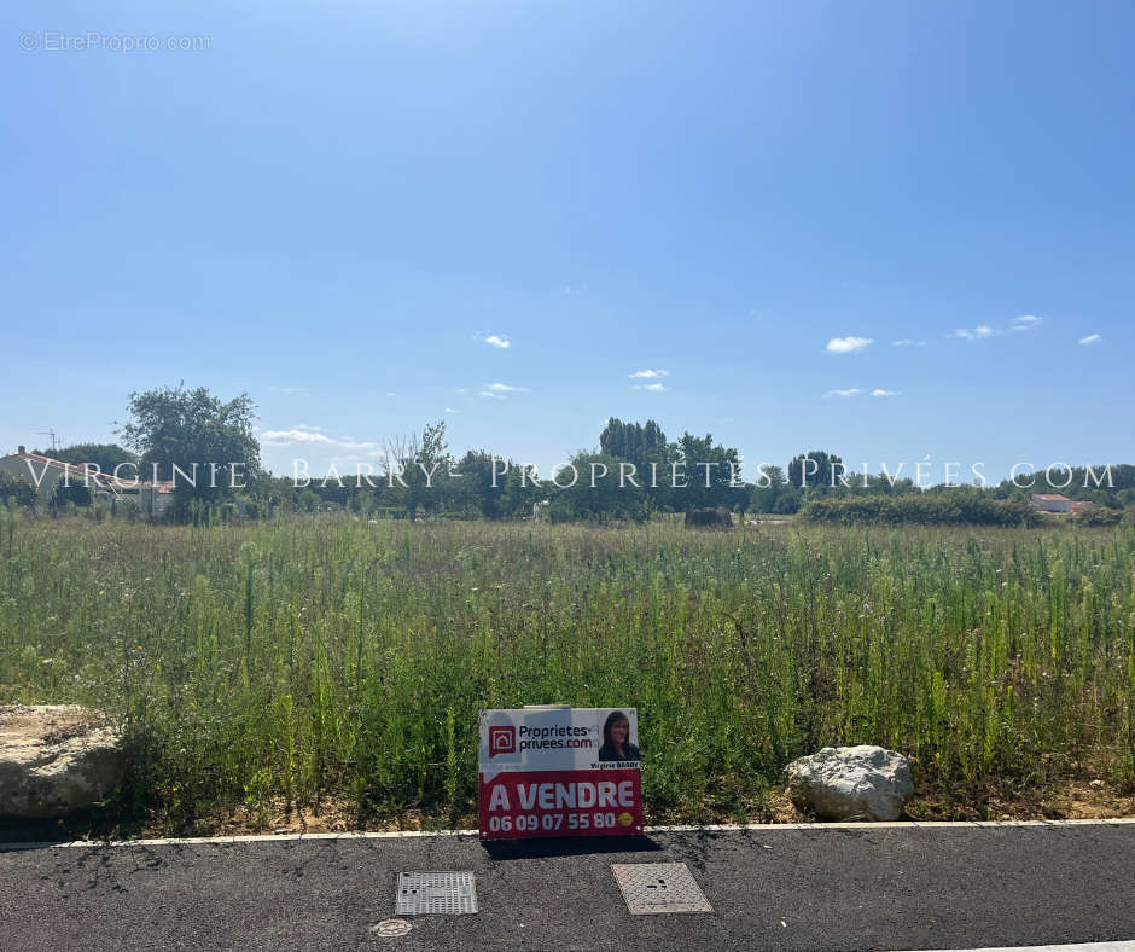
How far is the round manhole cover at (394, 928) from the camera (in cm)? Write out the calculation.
Edges: (372, 929), (413, 927)
True size ≈ 18.4 cm
Size in pixels = √((413 - 372)² + (929 - 927)²) = 41 px
Focal length ≈ 790 px
Distance from the camera = focal length × true size / size in pixels = 790 × 18.4 / 41 = 354.5 cm
